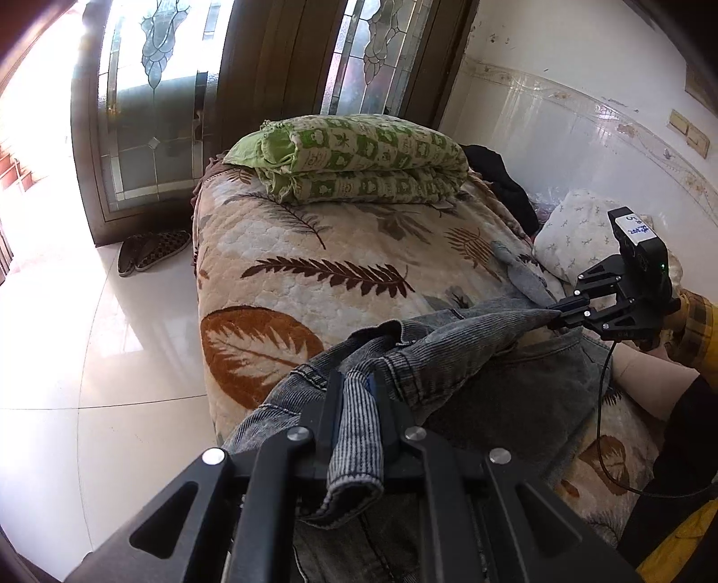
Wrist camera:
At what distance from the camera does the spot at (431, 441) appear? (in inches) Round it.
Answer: 3 in
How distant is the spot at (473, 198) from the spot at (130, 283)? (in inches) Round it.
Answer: 46 in
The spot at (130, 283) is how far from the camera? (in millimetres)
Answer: 756 mm
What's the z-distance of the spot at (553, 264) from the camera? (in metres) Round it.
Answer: 0.52 m
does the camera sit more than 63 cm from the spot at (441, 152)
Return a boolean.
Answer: false
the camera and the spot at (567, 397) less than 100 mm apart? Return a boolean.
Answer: false
